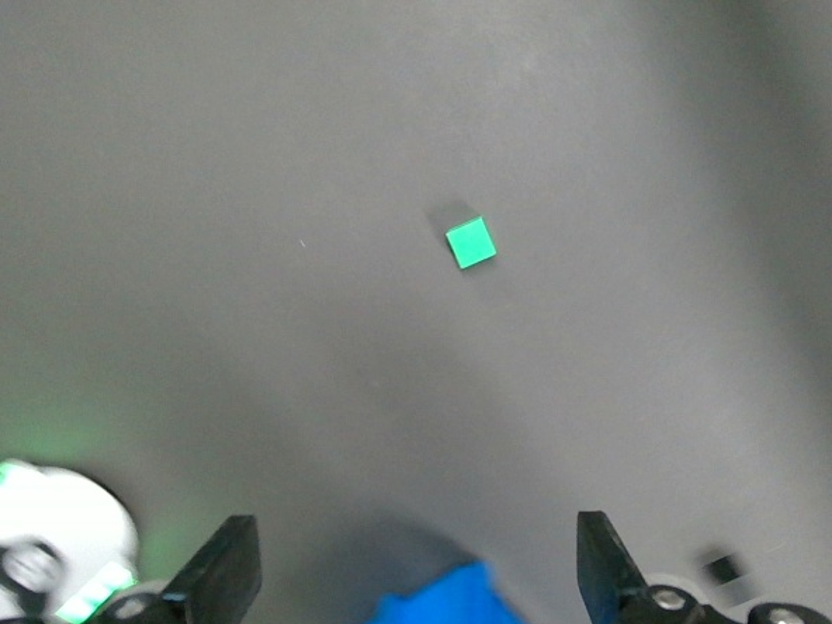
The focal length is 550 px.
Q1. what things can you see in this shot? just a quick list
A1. green cube, blue object, black gripper fingers, rounded white thing with a green glow, small black object

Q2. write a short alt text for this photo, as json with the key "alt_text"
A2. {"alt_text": "a small green cube on a plain grey surface, with black gripper fingers and part of a blue object at the bottom edge"}

Q3. I'd like to know the vertical offset, gripper frame, from my fingers' line to the green cube @ x=470, y=243.
A3. Up by 12.4 cm

Q4. lateral offset of the green cube @ x=470, y=243 from the end effector's fingertips.
A4. Right by 2.5 cm

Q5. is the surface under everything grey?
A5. yes, it's grey

